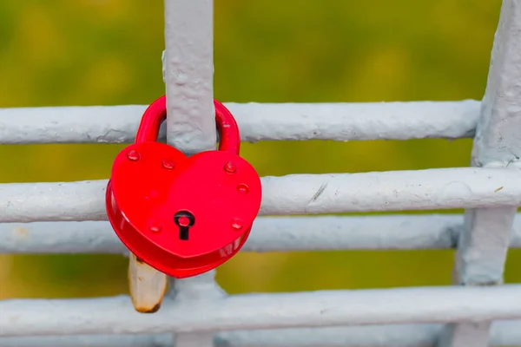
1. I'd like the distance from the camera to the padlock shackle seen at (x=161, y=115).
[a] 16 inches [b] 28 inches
[a]
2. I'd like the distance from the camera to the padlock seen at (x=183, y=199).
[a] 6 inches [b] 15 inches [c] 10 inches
[b]
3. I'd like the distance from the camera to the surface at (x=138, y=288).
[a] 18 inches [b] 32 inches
[a]
